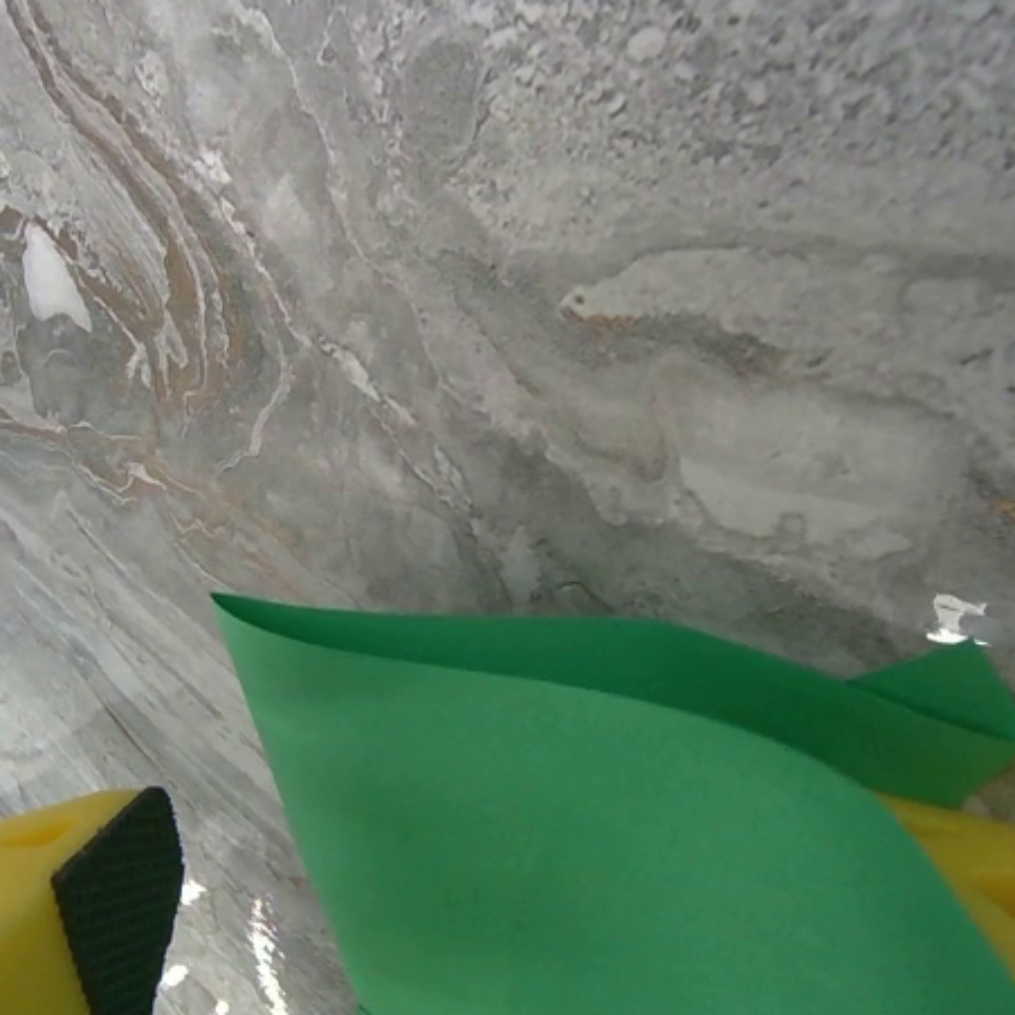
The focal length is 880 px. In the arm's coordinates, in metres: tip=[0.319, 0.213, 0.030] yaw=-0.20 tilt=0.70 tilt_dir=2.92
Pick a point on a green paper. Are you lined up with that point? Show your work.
Green paper: pixel (567, 823)
Going straight down, the gripper lands at: (538, 768)
Gap right in the image ≈ 0.003 m
Gap up in the image ≈ -0.006 m
Image right, in the arm's axes = (cos(yaw), sin(yaw)) = (cos(-0.20), sin(-0.20)) = (0.980, -0.199)
Image up, in the arm's axes = (-sin(yaw), cos(yaw)) = (0.199, 0.980)
Move = gap right × image right + gap up × image up = 0.003 × (0.980, -0.199) + (-0.006) × (0.199, 0.980) = (0.002, -0.006) m
Goal = tip + move = (0.319, 0.213) + (0.002, -0.006) = (0.321, 0.207) m
Length of the move = √(0.002² + (-0.006)²) = 0.006 m
Lined up (within 0.02 m)? 0.006 < 0.02, so yes
